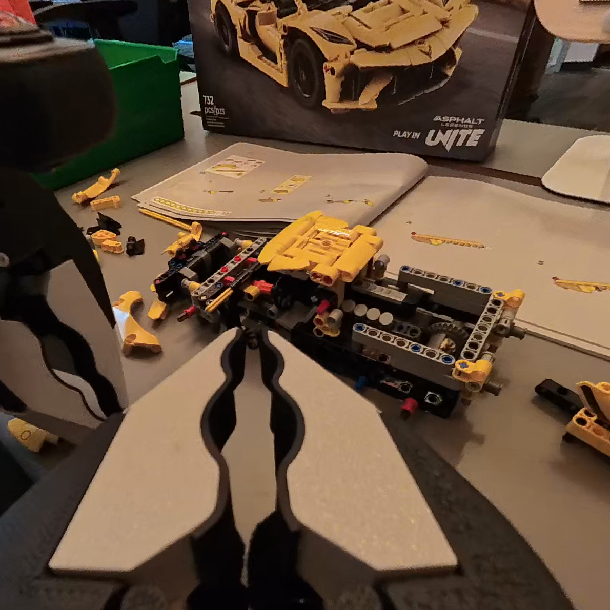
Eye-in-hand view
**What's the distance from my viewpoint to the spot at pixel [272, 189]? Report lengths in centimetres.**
46.7 centimetres from the camera.

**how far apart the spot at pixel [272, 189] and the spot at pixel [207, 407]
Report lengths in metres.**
Best guess: 0.401 metres.

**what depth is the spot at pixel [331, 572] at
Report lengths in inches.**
The depth is 2.4 inches.

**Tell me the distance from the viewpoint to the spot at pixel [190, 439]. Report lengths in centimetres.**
8.1 centimetres, roughly.

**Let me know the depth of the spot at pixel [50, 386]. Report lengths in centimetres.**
17.1 centimetres, roughly.

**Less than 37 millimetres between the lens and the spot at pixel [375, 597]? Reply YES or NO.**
NO

